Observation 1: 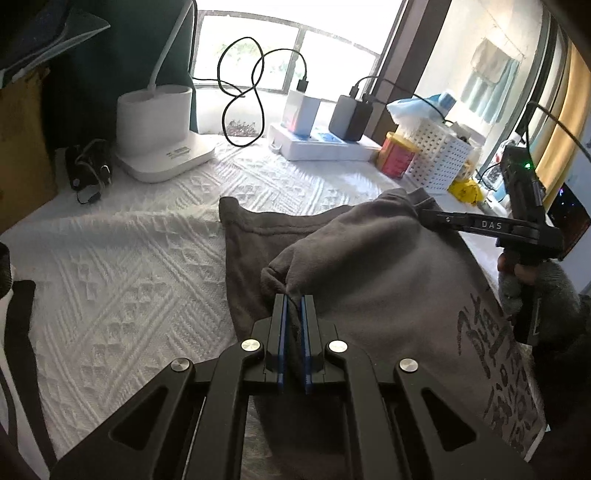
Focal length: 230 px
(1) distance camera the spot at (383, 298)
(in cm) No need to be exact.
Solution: About 15 cm
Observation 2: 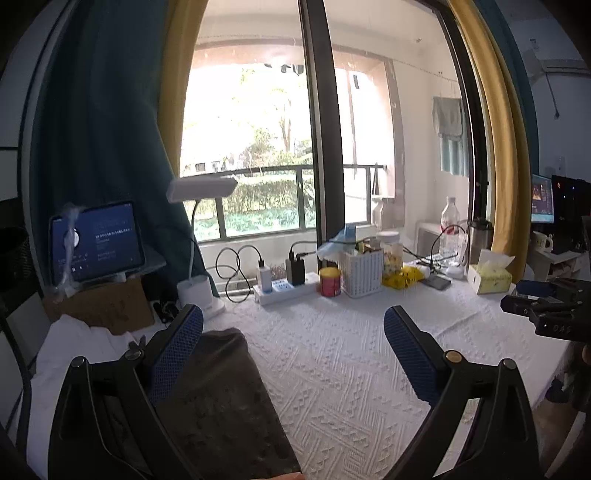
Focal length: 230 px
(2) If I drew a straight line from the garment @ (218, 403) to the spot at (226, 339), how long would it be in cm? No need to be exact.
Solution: About 14 cm
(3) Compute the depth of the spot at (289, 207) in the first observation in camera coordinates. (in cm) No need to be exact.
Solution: About 21 cm
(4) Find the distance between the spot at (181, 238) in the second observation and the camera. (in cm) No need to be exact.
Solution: About 48 cm
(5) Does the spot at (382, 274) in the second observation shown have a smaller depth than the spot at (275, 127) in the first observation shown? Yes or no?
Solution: No
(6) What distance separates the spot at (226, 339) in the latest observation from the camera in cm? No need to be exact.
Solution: About 38 cm
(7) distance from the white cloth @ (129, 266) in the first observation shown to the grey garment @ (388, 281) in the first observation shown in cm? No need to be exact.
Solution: About 18 cm
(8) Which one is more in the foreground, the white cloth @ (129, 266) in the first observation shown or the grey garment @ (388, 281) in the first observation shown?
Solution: The white cloth
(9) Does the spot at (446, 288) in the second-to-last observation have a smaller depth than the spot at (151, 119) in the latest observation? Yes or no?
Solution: Yes
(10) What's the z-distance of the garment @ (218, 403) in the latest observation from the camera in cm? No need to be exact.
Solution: About 25 cm
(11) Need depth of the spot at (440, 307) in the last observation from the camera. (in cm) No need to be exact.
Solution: About 44 cm
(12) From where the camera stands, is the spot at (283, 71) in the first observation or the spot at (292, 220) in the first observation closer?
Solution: The spot at (292, 220) in the first observation
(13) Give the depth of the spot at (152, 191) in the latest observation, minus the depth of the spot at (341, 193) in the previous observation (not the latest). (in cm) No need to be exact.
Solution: 18 cm
